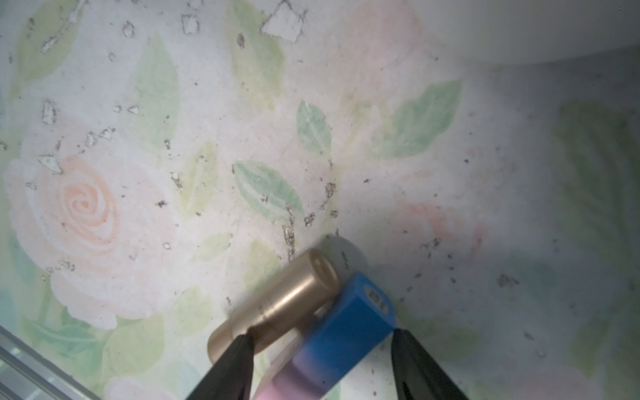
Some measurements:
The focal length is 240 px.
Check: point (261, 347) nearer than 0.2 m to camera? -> yes
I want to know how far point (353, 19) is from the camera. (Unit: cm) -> 9.1 cm
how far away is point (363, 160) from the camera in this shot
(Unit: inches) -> 3.8 in
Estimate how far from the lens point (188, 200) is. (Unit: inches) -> 4.5 in
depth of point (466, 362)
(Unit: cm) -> 9.9 cm
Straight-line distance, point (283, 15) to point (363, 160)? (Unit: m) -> 0.062 m
